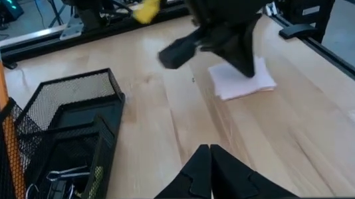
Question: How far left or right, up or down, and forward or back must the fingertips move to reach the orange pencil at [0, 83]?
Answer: 17.2 centimeters to the left, 1.8 centimeters up, 8.5 centimeters forward

